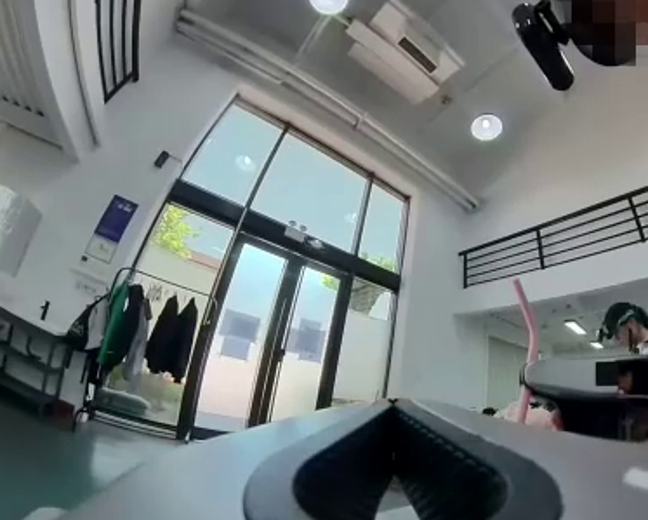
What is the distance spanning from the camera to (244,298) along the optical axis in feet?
10.47

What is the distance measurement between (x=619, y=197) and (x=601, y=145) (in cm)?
114.6

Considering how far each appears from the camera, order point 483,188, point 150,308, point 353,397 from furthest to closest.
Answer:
point 483,188 > point 353,397 > point 150,308

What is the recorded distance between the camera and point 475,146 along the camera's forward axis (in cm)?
481.7

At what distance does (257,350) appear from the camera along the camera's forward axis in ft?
10.13

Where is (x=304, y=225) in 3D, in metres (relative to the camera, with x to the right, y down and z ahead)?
(-0.277, -0.495, 3.813)

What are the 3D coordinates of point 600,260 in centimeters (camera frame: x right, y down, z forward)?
(364.9, -5.3, 229.3)

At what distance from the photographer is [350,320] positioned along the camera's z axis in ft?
12.18

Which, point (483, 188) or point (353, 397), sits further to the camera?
point (483, 188)

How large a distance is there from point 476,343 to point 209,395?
453.0 centimetres

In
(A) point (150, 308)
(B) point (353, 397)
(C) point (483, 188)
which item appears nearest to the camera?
(A) point (150, 308)

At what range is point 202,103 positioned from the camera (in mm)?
3233

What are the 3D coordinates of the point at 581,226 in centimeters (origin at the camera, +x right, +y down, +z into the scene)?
(372.4, -56.4, 268.5)

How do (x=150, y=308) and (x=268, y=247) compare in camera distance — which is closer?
(x=150, y=308)

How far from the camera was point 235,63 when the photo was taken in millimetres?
3633

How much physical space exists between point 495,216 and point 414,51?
3249mm

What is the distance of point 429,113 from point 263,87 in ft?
9.87

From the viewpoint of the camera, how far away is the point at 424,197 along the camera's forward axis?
469.5 centimetres

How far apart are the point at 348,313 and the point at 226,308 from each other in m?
1.63

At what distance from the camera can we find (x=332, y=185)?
4.25 m

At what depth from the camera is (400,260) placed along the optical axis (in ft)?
14.47

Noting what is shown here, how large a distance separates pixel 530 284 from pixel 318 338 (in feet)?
10.79

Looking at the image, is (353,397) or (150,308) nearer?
(150,308)
